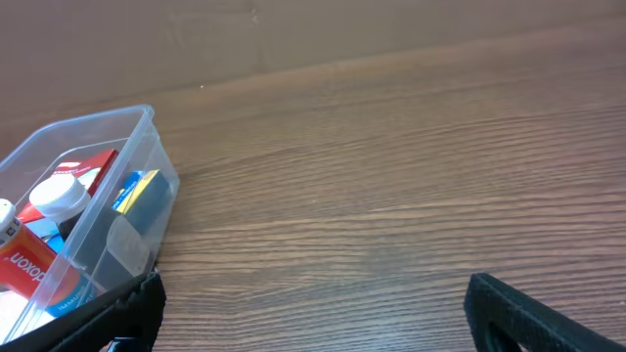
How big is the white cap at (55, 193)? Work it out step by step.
Physical size ≈ 3.2 cm
Edges: (44, 181), (76, 214)
Apparent size = √((76 − 44)² + (214 − 181)²) = 46 px
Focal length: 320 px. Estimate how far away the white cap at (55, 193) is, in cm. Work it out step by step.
Distance from the camera = focal length × physical size / apparent size = 320 × 3.2 / 46 = 22.3 cm
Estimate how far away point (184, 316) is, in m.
0.258
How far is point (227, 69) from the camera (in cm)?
59.9
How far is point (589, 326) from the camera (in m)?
0.204
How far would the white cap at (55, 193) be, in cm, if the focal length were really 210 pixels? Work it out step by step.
Distance from the camera = focal length × physical size / apparent size = 210 × 3.2 / 46 = 14.6 cm
